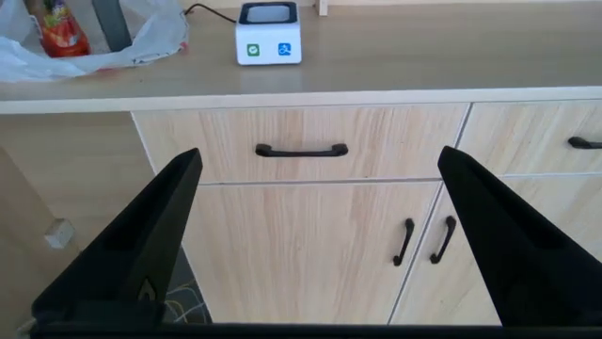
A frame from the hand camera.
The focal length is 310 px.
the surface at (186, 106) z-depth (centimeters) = 39.3
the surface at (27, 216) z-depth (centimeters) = 106.8
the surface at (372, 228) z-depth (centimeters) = 58.3
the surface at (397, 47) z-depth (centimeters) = 51.5
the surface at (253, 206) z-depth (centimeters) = 52.3
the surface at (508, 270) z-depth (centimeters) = 8.4
